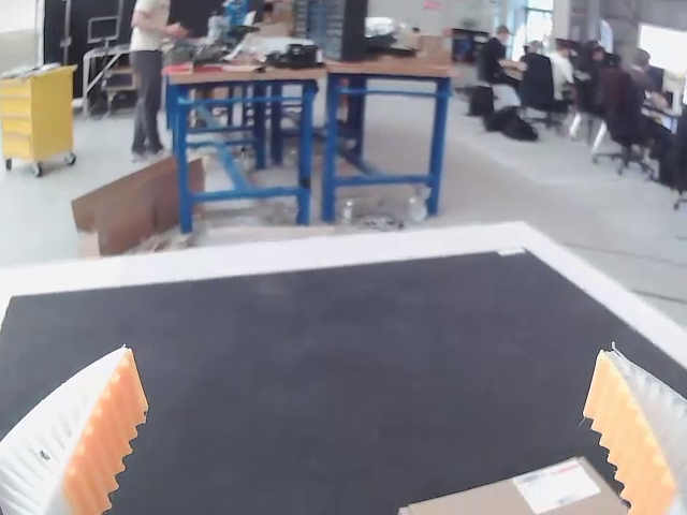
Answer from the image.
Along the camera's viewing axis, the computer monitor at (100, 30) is 624 cm out.
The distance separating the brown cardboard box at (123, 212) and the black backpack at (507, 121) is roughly 488 cm.
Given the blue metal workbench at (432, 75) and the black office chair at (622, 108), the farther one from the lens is the black office chair.
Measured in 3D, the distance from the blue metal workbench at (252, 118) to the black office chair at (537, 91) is 351 cm.
